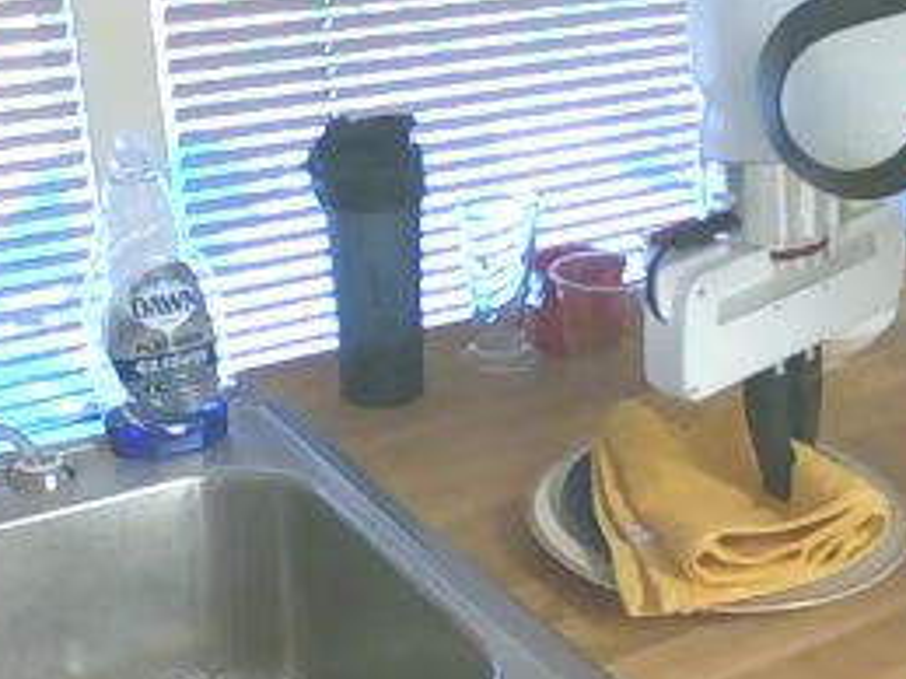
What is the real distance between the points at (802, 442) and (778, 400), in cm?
4.2
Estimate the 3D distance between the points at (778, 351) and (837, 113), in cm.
21.1
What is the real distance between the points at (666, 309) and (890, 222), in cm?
17.5
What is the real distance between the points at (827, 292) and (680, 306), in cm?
12.0
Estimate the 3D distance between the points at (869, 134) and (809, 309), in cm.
20.6
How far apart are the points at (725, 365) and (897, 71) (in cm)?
21.9
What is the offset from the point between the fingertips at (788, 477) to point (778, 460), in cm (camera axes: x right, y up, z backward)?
-1.0, 1.1, 1.5
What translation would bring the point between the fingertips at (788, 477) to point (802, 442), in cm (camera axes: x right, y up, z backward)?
0.4, 2.2, 1.8
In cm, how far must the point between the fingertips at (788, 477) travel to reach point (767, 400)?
6.6
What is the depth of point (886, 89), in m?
0.62
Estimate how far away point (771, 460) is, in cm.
87.8
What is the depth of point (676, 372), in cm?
78.2
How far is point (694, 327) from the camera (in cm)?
77.2
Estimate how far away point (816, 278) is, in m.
0.83
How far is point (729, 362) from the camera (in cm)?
79.7
